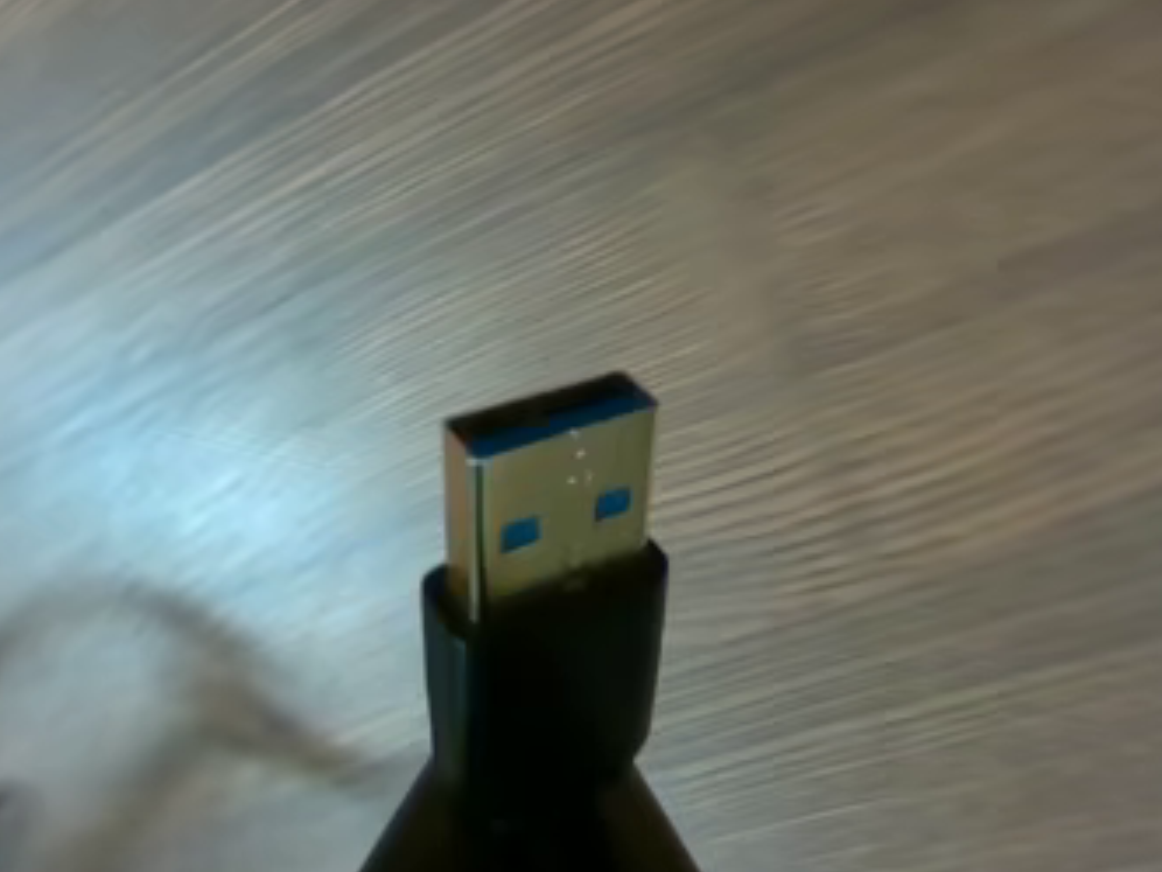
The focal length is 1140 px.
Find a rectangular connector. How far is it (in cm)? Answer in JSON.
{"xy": [544, 457], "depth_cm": 7.3}
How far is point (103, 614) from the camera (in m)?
0.306
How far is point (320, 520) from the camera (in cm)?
28.0
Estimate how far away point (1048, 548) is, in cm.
22.5
